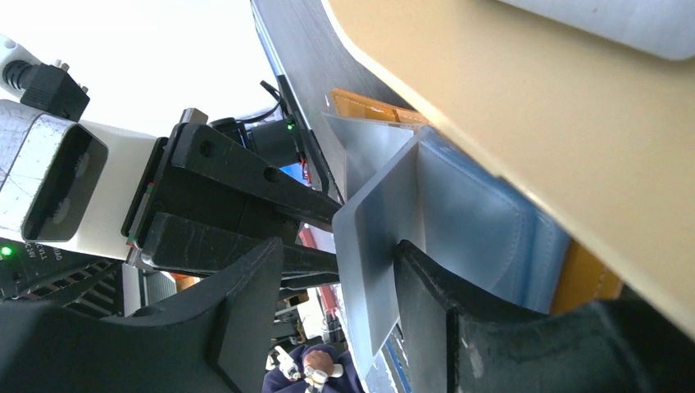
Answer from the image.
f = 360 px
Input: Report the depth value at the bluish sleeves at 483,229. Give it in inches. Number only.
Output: 4.5
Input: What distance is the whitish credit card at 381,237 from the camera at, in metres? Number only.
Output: 0.123
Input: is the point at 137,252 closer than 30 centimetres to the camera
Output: Yes.
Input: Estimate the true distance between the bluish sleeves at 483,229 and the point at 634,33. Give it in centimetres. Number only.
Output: 7.2
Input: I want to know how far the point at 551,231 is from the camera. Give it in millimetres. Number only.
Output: 90
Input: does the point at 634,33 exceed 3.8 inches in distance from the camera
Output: No.
